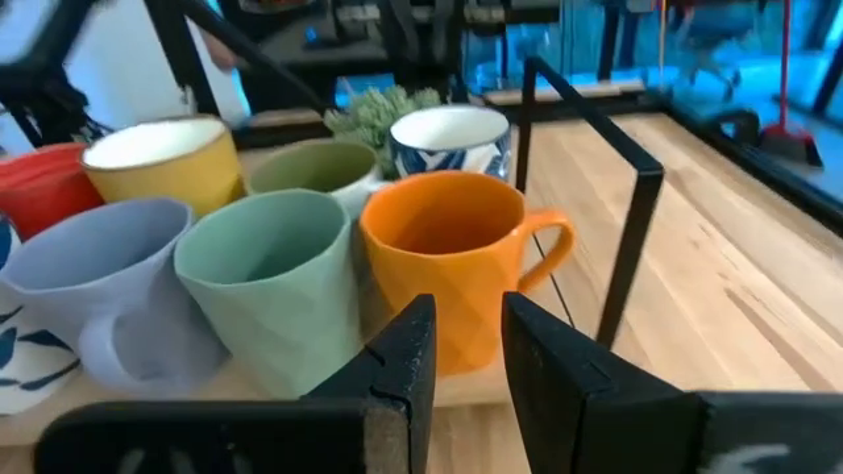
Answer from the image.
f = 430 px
The along-axis distance from the fingertips to the orange mug located at column 456, row 263 works out to 3.3 inches.
